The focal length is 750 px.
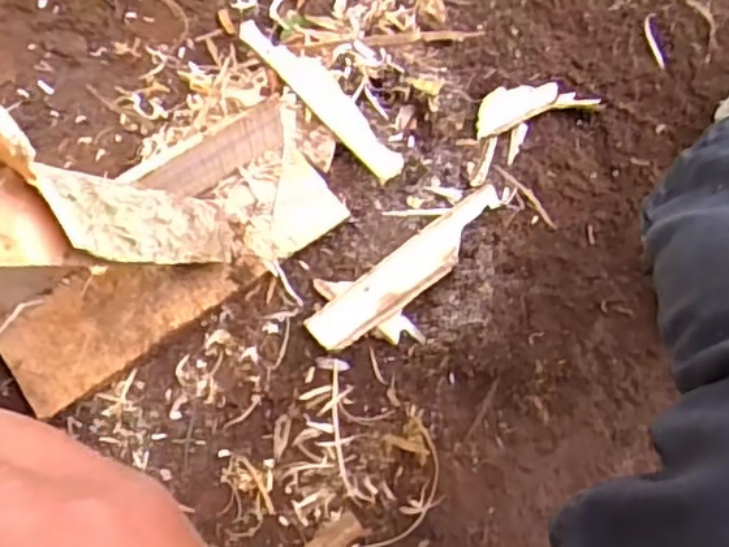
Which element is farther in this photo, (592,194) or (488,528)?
(592,194)

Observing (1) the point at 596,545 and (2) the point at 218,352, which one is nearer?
(1) the point at 596,545

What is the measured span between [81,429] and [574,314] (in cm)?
40.4

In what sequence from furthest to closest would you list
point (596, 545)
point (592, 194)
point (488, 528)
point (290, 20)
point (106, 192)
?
point (290, 20)
point (592, 194)
point (488, 528)
point (106, 192)
point (596, 545)

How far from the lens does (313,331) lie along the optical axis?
59.5 centimetres

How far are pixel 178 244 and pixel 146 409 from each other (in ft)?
0.536

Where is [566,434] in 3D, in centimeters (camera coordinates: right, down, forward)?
(15.9, 12.6, 58.5)

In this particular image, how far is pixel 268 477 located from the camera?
0.575 meters

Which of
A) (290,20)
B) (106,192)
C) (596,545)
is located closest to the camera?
(596,545)

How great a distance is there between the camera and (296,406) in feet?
1.935

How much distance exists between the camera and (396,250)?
2.081 feet

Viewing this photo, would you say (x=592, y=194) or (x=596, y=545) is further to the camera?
(x=592, y=194)

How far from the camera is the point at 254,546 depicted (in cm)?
56.2

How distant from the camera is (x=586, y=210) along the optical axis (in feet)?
2.186

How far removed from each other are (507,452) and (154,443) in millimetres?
272

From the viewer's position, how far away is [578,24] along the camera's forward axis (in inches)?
31.63

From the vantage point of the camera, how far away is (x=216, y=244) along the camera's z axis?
575 millimetres

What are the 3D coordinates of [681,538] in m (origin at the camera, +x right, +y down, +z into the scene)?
(0.104, 0.087, 0.244)

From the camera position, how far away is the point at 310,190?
25.31 inches

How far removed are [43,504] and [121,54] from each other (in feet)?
2.225

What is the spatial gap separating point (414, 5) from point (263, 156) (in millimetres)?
266

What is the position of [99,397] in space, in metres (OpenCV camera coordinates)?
(-0.206, 0.097, 0.598)

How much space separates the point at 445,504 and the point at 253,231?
0.882 feet
